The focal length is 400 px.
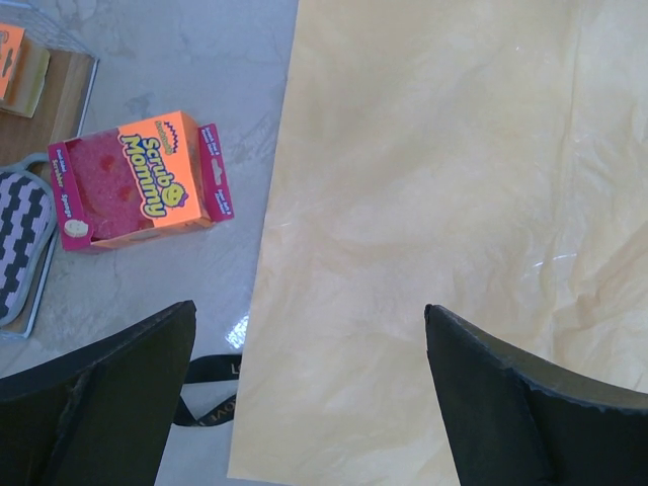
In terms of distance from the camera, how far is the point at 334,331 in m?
0.37

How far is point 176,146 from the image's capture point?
1.177ft

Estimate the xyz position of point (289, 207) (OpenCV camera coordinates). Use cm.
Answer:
(-4.0, -3.8, 38.5)

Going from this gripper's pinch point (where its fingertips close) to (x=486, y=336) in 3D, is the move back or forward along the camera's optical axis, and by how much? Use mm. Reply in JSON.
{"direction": "back", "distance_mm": 40}

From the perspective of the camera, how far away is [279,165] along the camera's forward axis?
0.39 meters

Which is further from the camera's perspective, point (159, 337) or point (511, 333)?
point (511, 333)

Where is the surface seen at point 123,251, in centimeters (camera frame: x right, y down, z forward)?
(-20.9, 0.5, 39.4)

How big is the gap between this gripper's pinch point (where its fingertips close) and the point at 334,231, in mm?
235

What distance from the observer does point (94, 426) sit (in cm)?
8.3

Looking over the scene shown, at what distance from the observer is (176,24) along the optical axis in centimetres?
41.4

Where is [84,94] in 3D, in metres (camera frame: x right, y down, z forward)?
(-0.257, -0.158, 0.407)

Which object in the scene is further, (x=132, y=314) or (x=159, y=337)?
(x=132, y=314)

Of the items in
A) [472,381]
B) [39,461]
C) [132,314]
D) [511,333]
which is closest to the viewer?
[39,461]

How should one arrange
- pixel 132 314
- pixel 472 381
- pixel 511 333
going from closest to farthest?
pixel 472 381, pixel 511 333, pixel 132 314

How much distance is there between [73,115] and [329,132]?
0.868ft

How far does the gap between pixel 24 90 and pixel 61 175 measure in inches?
4.00

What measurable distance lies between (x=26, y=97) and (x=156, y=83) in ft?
0.40

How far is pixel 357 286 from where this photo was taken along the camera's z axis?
374mm

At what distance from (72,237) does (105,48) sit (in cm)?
21.3

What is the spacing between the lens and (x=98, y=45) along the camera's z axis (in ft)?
1.37

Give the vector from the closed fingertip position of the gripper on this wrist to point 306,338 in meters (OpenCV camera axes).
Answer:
(-0.015, 0.062, 0.223)

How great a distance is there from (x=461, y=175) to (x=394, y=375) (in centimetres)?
19.8

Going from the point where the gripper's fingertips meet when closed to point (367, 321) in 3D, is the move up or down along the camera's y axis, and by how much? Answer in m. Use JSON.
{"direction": "down", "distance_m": 0.046}

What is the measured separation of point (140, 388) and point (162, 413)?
0.02 m

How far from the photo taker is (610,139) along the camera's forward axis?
37.1 centimetres

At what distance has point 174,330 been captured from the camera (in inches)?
4.98

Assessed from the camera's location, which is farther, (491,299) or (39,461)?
(491,299)
